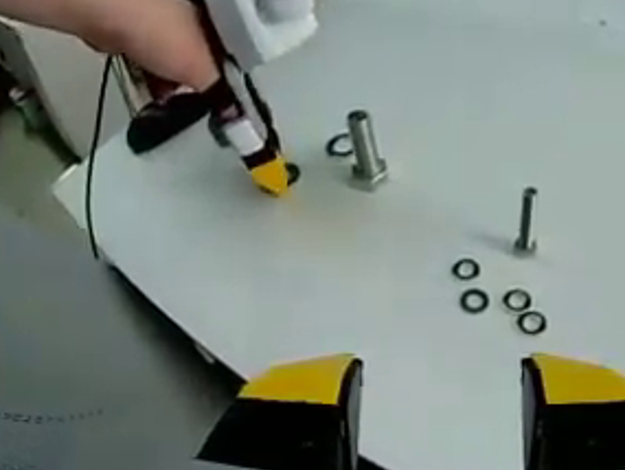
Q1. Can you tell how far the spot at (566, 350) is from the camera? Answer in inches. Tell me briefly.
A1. The camera is 9.8 inches from the spot at (566, 350).

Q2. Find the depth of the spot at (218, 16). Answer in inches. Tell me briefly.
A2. Somewhere near 11.4 inches.

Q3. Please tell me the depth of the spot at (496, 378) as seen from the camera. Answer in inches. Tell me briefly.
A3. I'd say 10.0 inches.

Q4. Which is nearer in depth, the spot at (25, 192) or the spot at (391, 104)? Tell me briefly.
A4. The closer one is the spot at (391, 104).

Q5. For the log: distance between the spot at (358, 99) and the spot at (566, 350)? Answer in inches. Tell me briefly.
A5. I get 13.4 inches.

